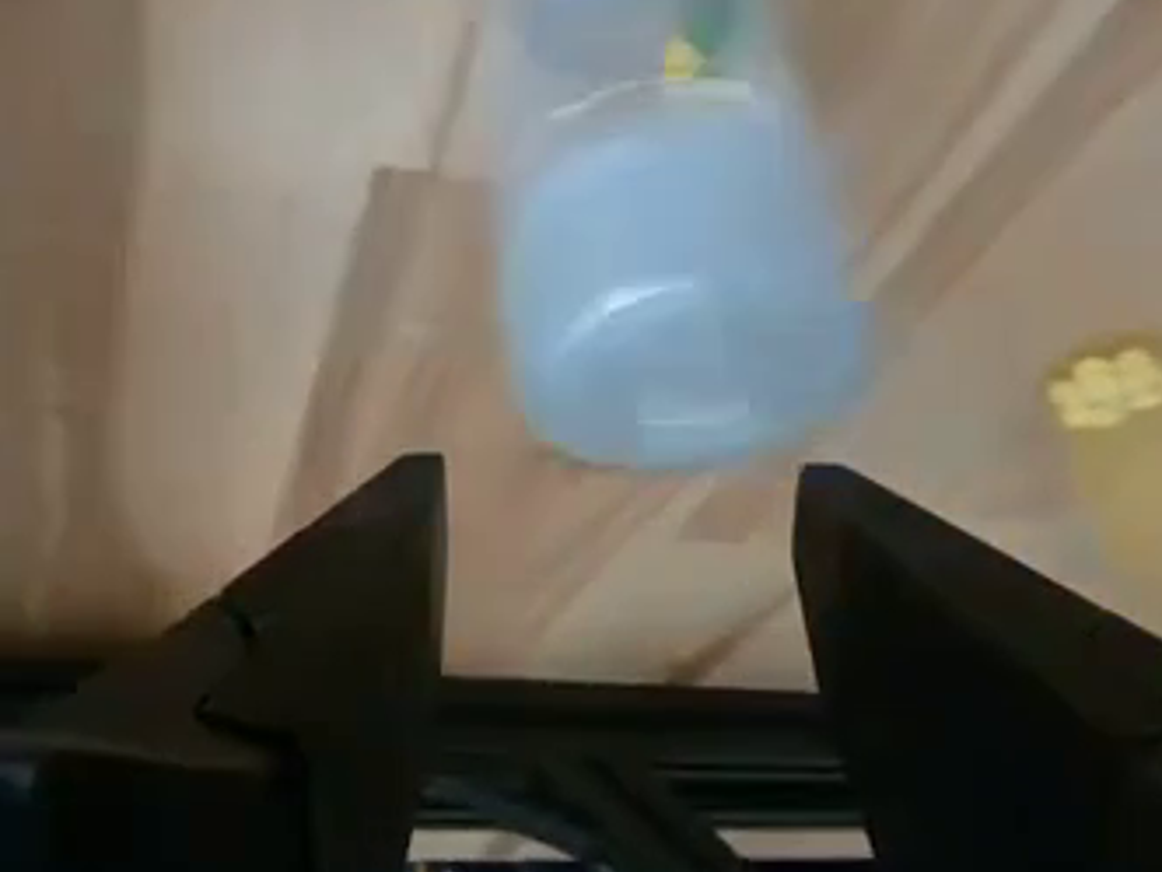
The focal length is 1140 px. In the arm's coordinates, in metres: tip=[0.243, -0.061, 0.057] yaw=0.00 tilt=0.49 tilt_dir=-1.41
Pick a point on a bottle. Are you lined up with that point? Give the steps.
Bottle: at (656, 260)
Spot straight below the gripper: (566, 104)
Offset right in the image ≈ 0.002 m
Offset up in the image ≈ 0.026 m, ignoring height (the point only appears below the landing spot because of the viewpoint)
Image right, in the arm's axes = (cos(yaw), sin(yaw)) = (cos(0.00), sin(0.00)) = (1.000, 0.000)
Image up, in the arm's axes = (-sin(yaw), cos(yaw)) = (0.000, 1.000)
Move = offset right * image right + offset up * image up = 0.002 * (1.000, 0.000) + 0.026 * (0.000, 1.000) = (0.002, 0.026) m
Goal = tip + move = (0.243, -0.061) + (0.002, 0.026) = (0.245, -0.035) m
Length of the move = sqrt(0.002^2 + 0.026^2) = 0.026 m
Lined up (within 0.02 m)? 0.026 >= 0.02, so no
